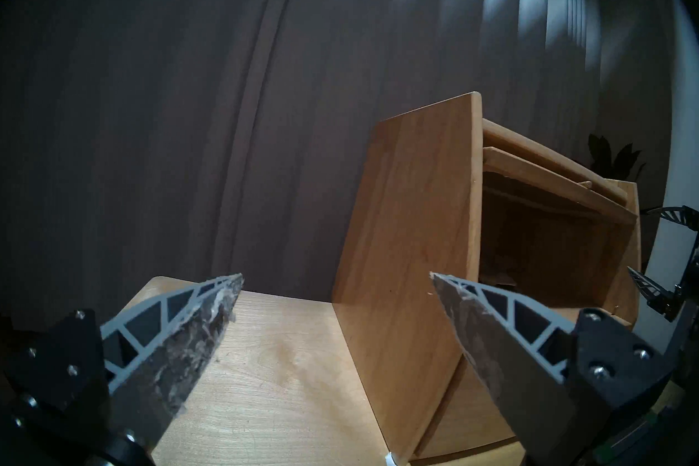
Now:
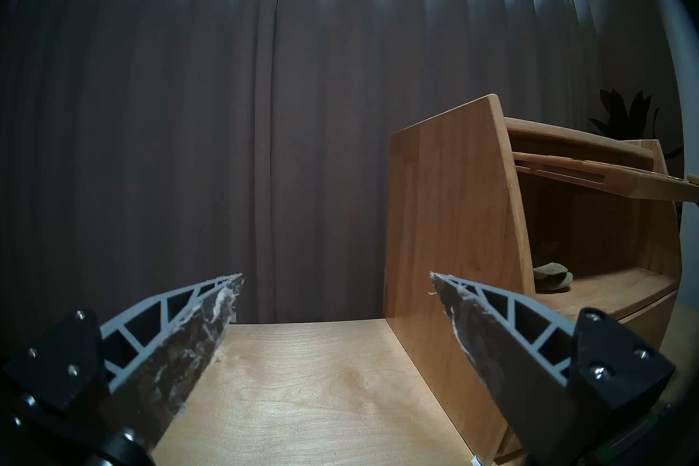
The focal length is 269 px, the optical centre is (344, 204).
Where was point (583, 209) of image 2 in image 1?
[545, 236]
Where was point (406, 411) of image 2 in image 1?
[331, 393]
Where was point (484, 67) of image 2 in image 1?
[483, 86]
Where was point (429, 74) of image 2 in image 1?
[428, 80]
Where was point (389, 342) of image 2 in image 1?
[329, 325]
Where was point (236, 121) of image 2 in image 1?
[227, 81]
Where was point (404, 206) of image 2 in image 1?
[372, 194]
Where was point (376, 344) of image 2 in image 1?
[316, 325]
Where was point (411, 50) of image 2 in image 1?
[417, 52]
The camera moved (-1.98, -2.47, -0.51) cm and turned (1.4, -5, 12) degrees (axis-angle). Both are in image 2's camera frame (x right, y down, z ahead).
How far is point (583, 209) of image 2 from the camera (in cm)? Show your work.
In image 1: (545, 236)
Lens distortion: too large to triangulate
Estimated depth ≈ 49.9 cm
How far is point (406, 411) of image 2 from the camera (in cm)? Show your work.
In image 1: (331, 393)
Lens distortion: too large to triangulate
Estimated depth ≈ 32.1 cm
